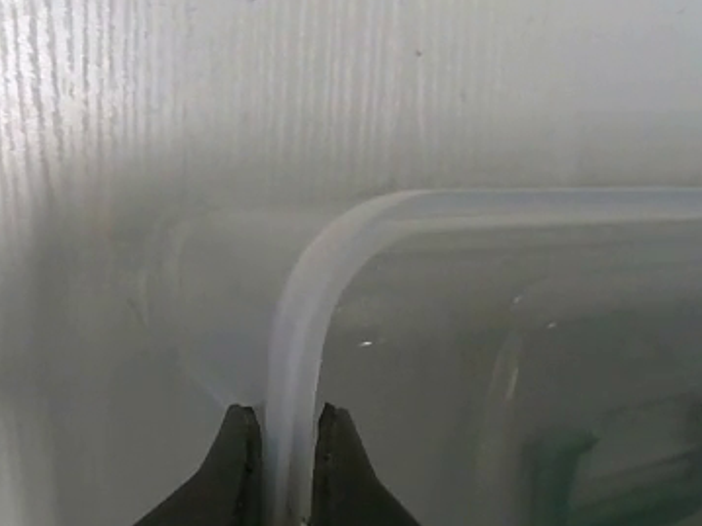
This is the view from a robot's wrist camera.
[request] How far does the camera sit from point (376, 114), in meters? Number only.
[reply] 0.227
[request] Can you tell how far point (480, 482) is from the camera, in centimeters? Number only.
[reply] 27.4
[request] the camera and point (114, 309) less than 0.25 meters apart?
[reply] yes
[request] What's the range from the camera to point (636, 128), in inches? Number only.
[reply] 11.3
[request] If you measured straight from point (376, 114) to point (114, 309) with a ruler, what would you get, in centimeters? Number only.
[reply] 9.3
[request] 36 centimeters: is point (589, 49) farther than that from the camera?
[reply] no
